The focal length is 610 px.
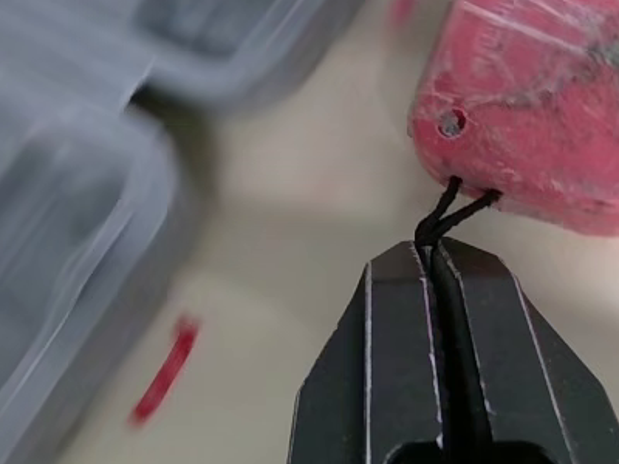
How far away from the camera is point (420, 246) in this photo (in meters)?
0.10

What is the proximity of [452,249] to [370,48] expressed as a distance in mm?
43

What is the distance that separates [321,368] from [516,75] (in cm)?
5.7

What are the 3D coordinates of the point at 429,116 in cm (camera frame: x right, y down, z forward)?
(1.9, -1.9, 9.7)

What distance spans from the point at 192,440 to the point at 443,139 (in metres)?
0.06

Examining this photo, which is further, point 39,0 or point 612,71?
point 39,0

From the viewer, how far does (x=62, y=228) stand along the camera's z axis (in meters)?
0.11

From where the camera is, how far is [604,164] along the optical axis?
89 millimetres

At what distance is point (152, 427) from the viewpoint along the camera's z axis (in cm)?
10.1

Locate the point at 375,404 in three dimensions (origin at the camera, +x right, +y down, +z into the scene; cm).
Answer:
(0.7, 1.7, 6.0)

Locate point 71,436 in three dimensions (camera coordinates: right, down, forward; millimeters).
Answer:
(-38, 33, 103)

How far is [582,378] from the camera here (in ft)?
0.21

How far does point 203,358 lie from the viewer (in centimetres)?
10.3

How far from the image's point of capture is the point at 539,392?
0.197 feet

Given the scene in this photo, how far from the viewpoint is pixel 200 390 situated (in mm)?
102

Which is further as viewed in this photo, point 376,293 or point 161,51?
point 161,51

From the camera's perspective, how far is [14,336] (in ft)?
0.34

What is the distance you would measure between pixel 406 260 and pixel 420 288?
1.0cm

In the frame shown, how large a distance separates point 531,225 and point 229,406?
0.192ft

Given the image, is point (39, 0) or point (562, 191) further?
point (39, 0)
